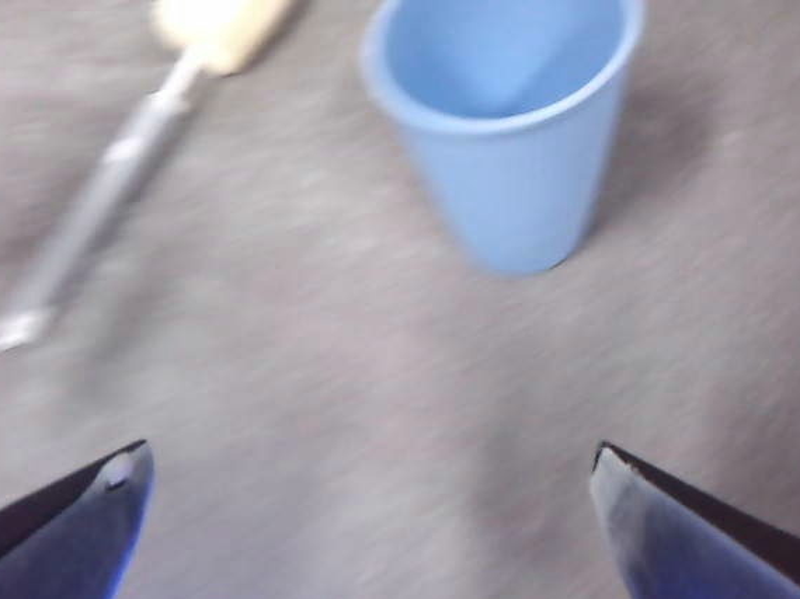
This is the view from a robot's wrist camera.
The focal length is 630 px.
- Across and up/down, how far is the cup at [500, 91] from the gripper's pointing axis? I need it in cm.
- Right by 5.1 centimeters, up by 7.1 centimeters.
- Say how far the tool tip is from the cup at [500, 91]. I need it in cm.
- 18.2 centimeters.
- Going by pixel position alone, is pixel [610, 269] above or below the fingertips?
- Above.
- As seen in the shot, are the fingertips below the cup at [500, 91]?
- Yes.
